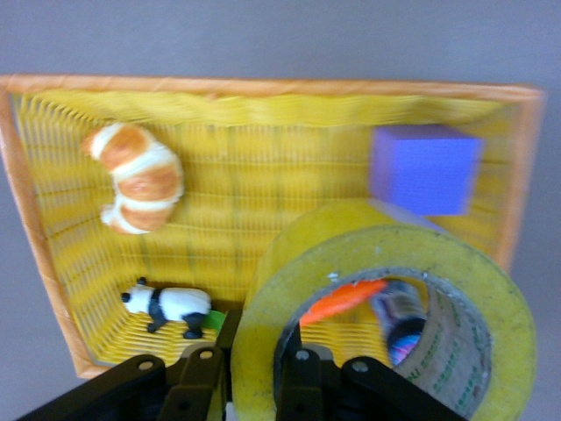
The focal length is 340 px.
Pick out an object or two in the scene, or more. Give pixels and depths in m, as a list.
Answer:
- toy panda [167,305]: 0.341 m
- tape [386,317]: 0.317 m
- croissant [141,178]: 0.272 m

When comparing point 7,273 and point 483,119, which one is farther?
point 7,273

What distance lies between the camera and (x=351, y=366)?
0.11m

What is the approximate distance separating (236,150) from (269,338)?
22.3 cm

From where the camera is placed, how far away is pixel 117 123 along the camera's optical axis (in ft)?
0.92

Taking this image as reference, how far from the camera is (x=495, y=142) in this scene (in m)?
0.26

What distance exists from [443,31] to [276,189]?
0.19m

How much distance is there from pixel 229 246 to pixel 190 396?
0.860 feet

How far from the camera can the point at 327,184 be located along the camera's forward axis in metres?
0.32

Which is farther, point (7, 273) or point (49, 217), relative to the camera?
point (7, 273)

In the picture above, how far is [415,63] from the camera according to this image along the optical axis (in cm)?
28.8

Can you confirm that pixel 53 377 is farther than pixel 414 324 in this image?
Yes

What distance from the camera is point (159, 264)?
35.8 cm

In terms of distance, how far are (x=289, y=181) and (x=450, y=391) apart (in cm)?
22.1

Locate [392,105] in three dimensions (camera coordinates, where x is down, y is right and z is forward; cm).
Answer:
(-8.2, 8.3, 25.6)

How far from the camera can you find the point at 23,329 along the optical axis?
40.1 centimetres

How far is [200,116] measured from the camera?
11.30 inches

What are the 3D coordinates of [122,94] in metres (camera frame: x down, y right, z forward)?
(-0.089, -0.119, 0.249)
